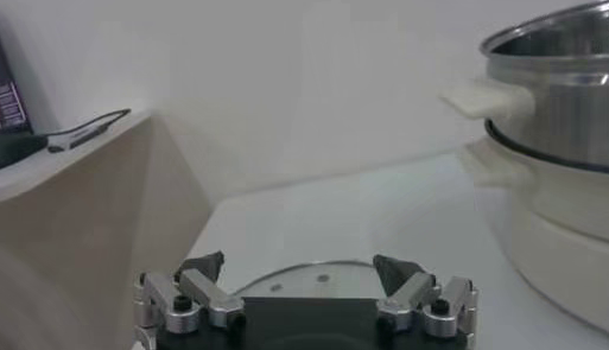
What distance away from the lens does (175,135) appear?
0.74 meters

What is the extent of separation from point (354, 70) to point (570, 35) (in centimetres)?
32.0

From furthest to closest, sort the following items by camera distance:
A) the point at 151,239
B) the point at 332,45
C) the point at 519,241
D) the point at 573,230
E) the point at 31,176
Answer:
the point at 151,239 > the point at 332,45 > the point at 31,176 > the point at 519,241 > the point at 573,230

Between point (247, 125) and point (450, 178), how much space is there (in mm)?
361

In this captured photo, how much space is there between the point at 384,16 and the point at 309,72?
5.97 inches

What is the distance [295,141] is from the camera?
2.362ft

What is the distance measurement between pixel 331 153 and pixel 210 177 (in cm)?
24.3

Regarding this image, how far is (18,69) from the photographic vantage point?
731 mm

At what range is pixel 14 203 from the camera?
83.2 centimetres

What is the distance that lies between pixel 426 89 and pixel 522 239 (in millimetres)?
365

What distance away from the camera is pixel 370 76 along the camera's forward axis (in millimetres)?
668

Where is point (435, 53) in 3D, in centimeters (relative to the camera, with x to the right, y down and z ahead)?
(21.4, -19.9, 64.6)

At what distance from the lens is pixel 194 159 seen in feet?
2.48

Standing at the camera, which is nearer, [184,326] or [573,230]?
[184,326]

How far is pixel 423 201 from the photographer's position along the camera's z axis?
57.2 centimetres

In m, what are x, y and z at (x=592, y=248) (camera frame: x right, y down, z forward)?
(0.210, 0.054, 0.294)

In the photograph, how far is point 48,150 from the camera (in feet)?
1.82

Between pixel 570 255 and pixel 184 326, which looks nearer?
pixel 184 326

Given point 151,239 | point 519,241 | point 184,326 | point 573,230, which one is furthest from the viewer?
point 151,239

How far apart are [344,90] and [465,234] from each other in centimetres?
32.1

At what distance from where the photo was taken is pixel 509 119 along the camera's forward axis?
30.2 cm

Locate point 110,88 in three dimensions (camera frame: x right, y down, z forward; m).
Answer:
(-0.371, -0.166, 0.723)

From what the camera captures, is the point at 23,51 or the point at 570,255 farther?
the point at 23,51
